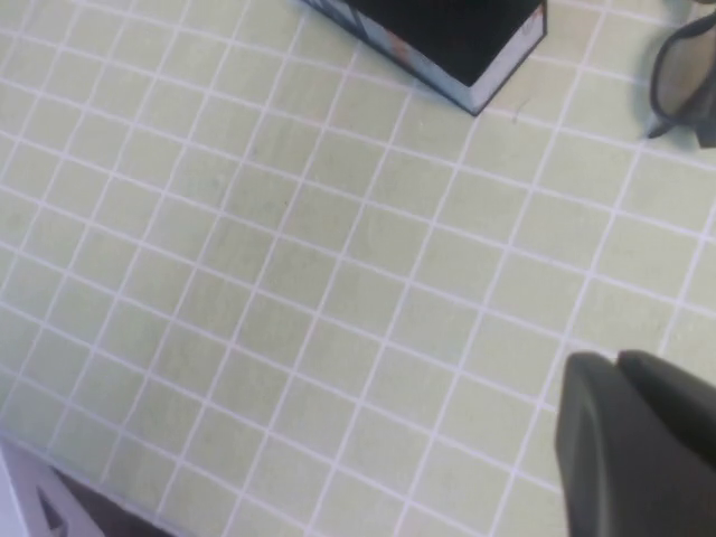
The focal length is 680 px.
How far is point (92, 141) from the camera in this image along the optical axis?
51.8 cm

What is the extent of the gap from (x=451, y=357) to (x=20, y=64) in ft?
1.40

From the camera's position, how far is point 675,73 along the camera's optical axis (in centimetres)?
39.2

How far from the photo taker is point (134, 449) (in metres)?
0.46

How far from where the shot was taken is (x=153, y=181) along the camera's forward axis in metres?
0.49

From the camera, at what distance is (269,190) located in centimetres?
46.1

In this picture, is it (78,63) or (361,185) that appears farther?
(78,63)

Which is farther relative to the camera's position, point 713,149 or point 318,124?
point 318,124

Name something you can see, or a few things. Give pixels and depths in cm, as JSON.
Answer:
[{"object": "case", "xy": [448, 34], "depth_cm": 40.5}]

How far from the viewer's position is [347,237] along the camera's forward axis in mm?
438

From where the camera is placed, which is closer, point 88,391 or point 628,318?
point 628,318

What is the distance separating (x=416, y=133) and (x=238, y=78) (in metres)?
0.14

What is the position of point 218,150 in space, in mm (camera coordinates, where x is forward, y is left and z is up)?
(480, 97, 94)

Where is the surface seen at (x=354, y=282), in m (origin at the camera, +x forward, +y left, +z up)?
(0.433, 0.001, 0.000)

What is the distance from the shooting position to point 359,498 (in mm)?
408

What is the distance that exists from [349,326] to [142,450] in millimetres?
164

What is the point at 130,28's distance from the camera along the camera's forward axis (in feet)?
1.73

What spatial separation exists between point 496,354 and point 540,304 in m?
0.04
